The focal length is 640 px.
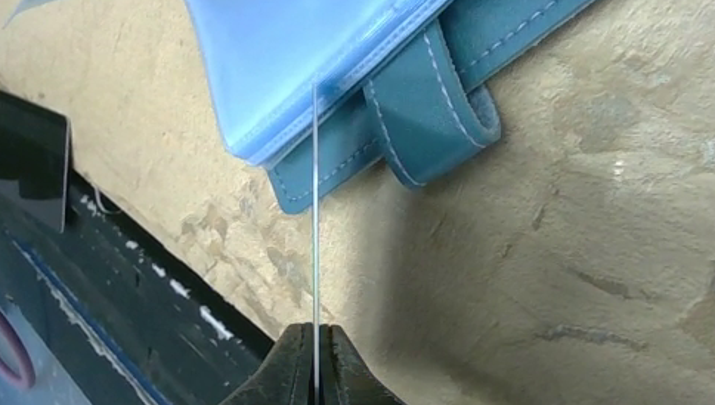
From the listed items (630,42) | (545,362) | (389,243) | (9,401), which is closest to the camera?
(630,42)

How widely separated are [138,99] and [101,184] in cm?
5.5

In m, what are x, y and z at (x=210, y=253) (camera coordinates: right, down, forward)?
(-0.051, 0.018, 0.221)

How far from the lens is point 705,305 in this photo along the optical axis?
115mm

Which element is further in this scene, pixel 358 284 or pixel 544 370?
pixel 358 284

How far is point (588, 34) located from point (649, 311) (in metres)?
0.052

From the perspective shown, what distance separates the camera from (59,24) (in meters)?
0.260

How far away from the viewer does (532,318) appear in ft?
0.456

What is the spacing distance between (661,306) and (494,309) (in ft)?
0.119

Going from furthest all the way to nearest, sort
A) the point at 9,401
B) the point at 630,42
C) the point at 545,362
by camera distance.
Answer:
the point at 9,401 > the point at 545,362 > the point at 630,42

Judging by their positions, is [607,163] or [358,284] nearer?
[607,163]

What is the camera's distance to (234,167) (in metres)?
0.201

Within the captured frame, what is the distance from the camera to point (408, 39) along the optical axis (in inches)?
4.83

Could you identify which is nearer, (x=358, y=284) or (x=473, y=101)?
(x=473, y=101)

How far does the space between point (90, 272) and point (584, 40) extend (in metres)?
0.240

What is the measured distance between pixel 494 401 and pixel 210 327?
4.41 inches

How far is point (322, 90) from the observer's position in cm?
13.4

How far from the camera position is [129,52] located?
0.227m

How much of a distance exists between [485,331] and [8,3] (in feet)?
0.880

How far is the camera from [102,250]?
27.3cm

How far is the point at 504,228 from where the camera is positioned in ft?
0.456

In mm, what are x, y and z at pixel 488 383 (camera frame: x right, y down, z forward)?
(31, 43, 151)

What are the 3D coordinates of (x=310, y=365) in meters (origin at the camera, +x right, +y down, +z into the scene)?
(-0.008, 0.028, 0.109)
